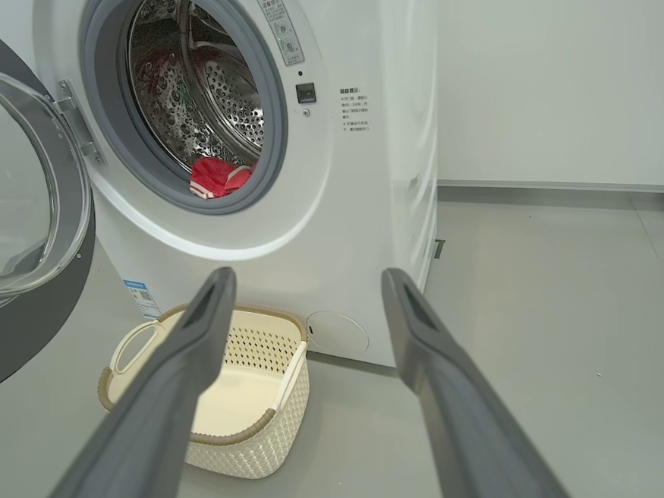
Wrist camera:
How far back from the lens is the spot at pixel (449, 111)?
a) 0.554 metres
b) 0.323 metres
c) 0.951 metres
c
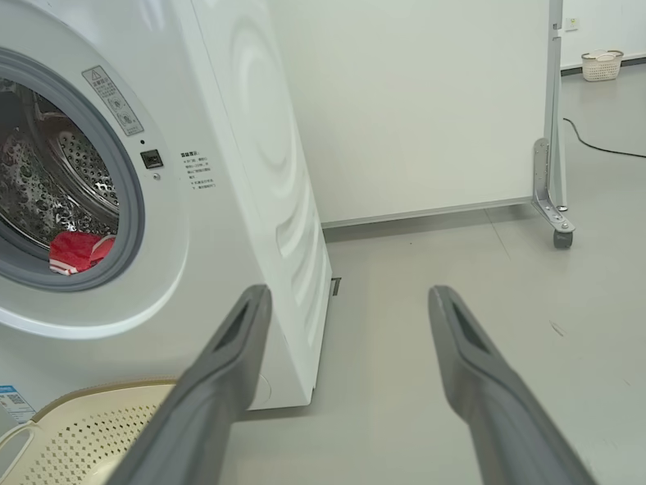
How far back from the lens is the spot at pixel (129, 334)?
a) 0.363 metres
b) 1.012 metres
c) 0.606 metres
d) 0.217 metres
c
